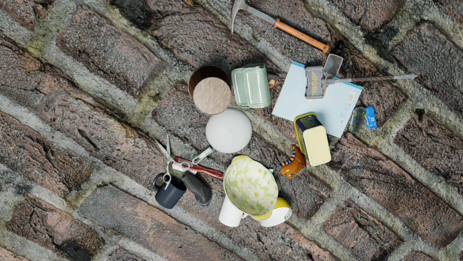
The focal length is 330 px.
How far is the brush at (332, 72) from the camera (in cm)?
103.0
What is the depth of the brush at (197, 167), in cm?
107.6
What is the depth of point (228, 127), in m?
1.022
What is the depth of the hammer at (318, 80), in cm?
99.5
